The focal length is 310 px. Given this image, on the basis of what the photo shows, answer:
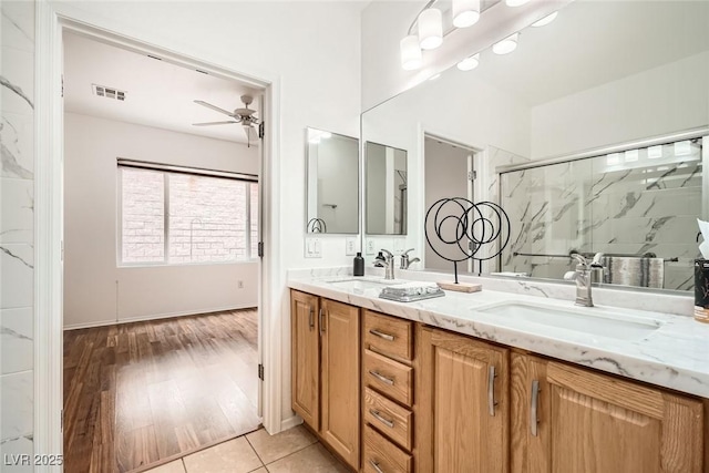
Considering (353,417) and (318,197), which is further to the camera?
(318,197)

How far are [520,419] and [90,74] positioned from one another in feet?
13.2

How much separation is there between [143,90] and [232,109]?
87 cm

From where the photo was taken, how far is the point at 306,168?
77.7 inches

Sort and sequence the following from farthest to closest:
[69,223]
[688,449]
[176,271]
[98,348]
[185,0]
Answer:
[176,271] → [69,223] → [98,348] → [185,0] → [688,449]

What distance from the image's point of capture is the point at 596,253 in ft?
3.85

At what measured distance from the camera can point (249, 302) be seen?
5.01 meters

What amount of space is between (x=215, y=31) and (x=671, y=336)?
7.25 feet

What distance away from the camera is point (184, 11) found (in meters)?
1.56

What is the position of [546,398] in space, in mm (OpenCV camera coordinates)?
(461, 388, 746)

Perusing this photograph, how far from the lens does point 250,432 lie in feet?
5.90

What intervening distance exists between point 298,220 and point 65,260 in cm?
360

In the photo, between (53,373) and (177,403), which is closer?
(53,373)

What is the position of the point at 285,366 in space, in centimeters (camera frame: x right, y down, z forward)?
(-41, 77, 186)

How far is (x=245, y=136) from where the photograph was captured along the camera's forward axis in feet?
15.0

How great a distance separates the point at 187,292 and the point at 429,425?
4354 mm

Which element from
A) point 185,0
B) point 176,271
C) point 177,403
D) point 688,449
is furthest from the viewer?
point 176,271

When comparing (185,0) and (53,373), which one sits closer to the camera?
(53,373)

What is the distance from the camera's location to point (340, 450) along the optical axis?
1.41m

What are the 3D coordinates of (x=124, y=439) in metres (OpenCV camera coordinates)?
(-1.27, 1.12, 1.72)

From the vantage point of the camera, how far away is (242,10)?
5.73 feet

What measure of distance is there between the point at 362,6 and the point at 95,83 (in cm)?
268

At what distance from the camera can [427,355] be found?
40.6 inches
